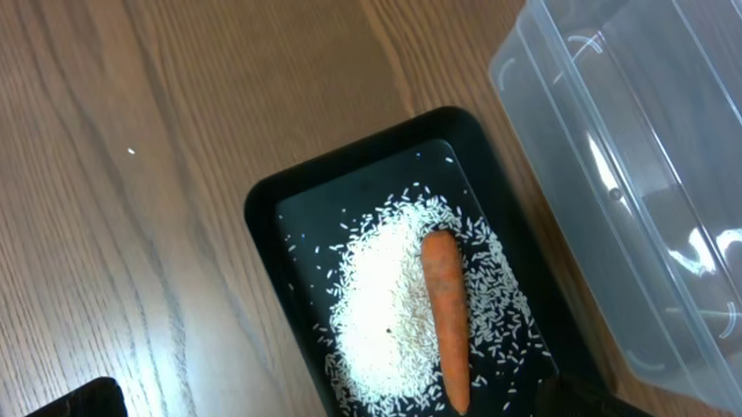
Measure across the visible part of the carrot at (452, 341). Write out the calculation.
Real size: about 13.8 cm
Edges: (437, 232), (463, 413)
Size in pixels = sqrt((463 - 437)^2 + (413 - 232)^2) = 183 px
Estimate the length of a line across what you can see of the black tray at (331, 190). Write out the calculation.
Real size: about 20.0 cm
Edges: (311, 372), (547, 270)
Size in pixels = sqrt((547 - 311)^2 + (372 - 270)^2) = 257 px
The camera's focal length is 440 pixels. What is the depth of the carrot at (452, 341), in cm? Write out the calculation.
Depth = focal length * real size / size in pixels = 440 * 13.8 / 183 = 33.2 cm
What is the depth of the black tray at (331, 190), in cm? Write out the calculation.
Depth = focal length * real size / size in pixels = 440 * 20.0 / 257 = 34.2 cm
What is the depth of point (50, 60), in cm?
36.1
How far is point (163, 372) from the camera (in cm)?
33.2
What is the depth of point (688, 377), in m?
0.280
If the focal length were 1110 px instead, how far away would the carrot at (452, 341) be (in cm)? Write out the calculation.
Depth = focal length * real size / size in pixels = 1110 * 13.8 / 183 = 83.7 cm
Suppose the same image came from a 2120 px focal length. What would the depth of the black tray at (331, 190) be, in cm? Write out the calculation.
Depth = focal length * real size / size in pixels = 2120 * 20.0 / 257 = 165.0 cm
